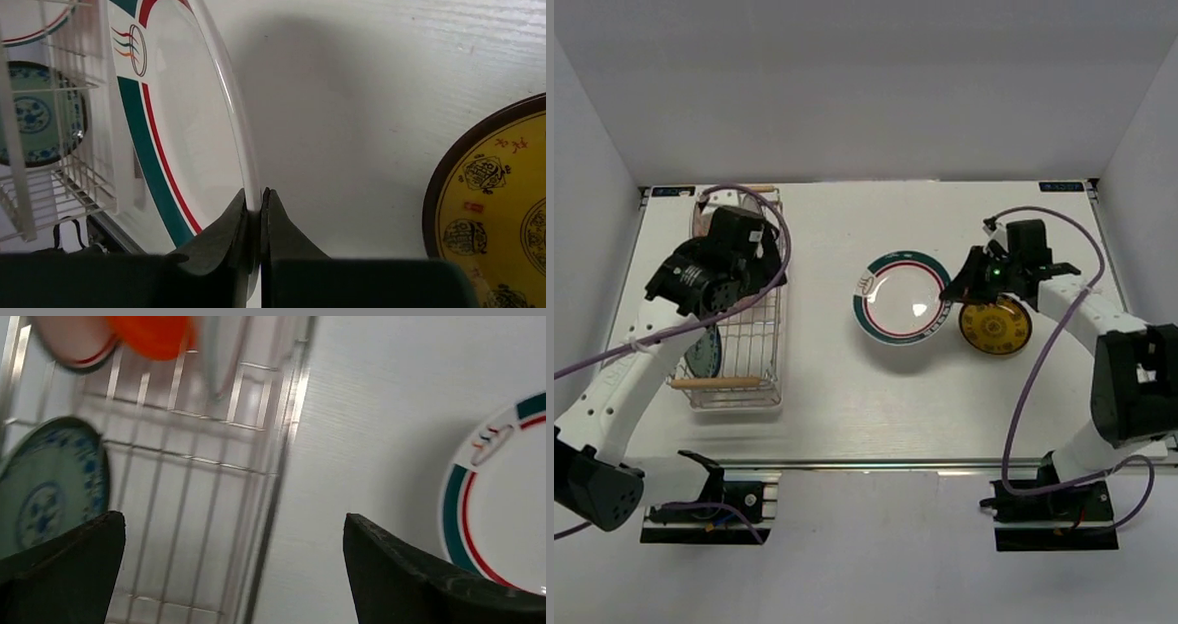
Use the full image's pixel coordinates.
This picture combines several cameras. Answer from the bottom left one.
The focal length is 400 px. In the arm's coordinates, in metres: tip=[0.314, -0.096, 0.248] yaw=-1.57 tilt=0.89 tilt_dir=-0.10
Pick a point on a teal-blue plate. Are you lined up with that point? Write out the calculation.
Teal-blue plate: pixel (37, 499)
Where the gripper would land if it went straight down: (213, 494)
Error right in the picture ≈ -0.128 m
Error up in the picture ≈ 0.001 m
Picture right, in the arm's axes = (cos(yaw), sin(yaw)) = (cos(-1.57), sin(-1.57)) = (0.001, -1.000)
Picture up, in the arm's axes = (-sin(yaw), cos(yaw)) = (1.000, 0.001)
Move = error right × picture right + error up × picture up = -0.128 × (0.001, -1.000) + 0.001 × (1.000, 0.001) = (0.001, 0.128) m
New position = tip + move = (0.314, -0.096) + (0.001, 0.128) = (0.315, 0.032) m
Distance to move = √(0.001² + 0.128²) = 0.128 m
Lined up (within 0.02 m)? 0.128 ≥ 0.02, so no
